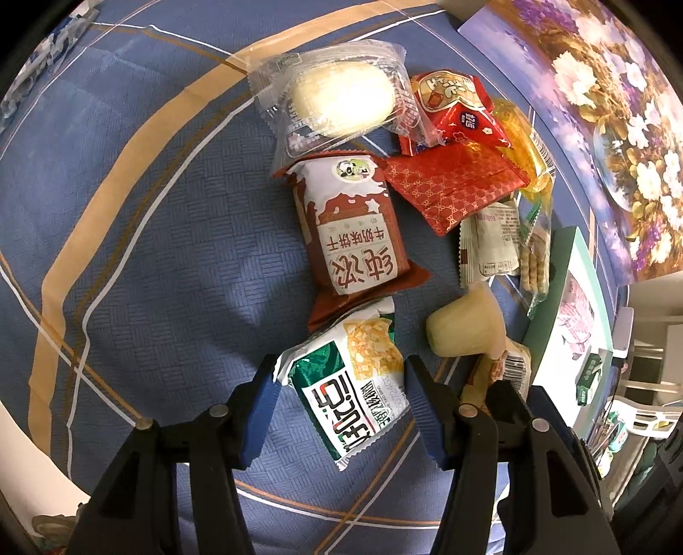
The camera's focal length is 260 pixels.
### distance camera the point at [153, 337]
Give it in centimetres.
9.7cm

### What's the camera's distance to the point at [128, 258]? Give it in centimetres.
9.3cm

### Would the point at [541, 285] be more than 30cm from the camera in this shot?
no

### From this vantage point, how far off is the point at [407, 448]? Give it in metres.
0.139m

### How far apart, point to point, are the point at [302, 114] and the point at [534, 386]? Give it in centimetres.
21.6cm

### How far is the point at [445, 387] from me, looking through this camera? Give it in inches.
3.4in

